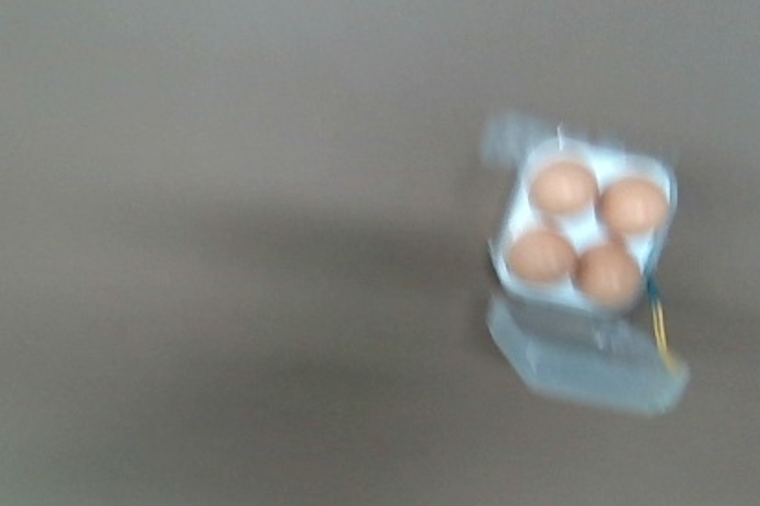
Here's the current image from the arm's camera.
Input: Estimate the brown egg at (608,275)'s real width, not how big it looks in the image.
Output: ~4.1 cm.
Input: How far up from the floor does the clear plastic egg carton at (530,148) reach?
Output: ~3.6 cm.
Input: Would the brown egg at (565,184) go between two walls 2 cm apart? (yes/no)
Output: No.
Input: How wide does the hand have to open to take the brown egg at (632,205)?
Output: ~4.1 cm.
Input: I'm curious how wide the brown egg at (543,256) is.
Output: ~4.3 cm.
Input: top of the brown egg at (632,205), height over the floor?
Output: ~4.5 cm.
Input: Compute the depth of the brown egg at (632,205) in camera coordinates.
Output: ~44.0 cm.
